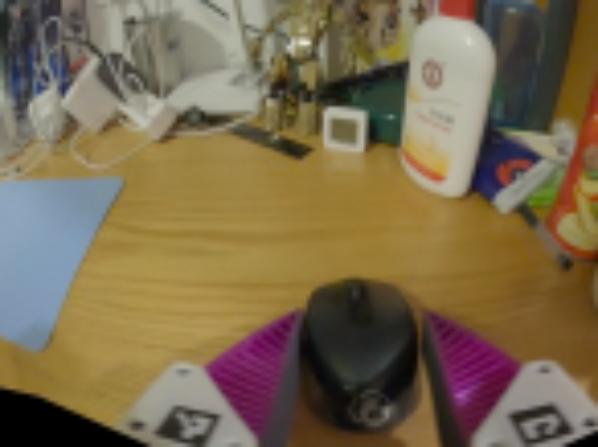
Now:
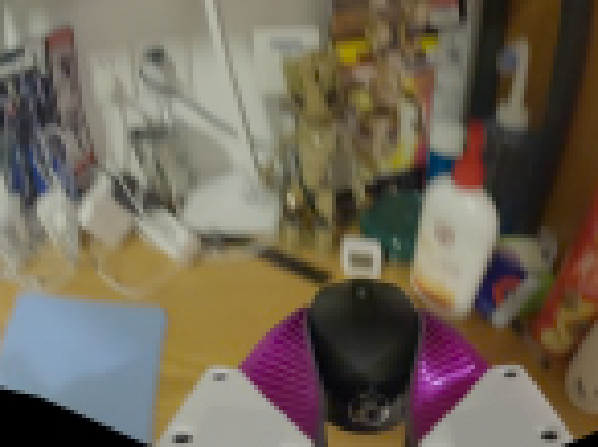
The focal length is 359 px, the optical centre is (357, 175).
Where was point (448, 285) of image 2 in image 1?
[439, 145]
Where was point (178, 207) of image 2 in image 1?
[163, 93]
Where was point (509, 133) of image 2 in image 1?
[514, 2]
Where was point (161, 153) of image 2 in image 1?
[152, 35]
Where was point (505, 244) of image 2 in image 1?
[513, 133]
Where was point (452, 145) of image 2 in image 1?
hidden
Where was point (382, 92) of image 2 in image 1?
out of view
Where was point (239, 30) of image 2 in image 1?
out of view
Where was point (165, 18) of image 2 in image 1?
out of view
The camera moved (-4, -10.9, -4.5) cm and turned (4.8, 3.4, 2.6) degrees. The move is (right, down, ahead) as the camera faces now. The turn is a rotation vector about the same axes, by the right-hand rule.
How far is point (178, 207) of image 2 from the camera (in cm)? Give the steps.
Same point in image 1: (163, 93)
Lens distortion: too large to triangulate
Estimated depth ≈ 47.3 cm
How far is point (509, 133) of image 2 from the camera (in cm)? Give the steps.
Same point in image 1: (514, 2)
Lens distortion: too large to triangulate
Estimated depth ≈ 38.5 cm
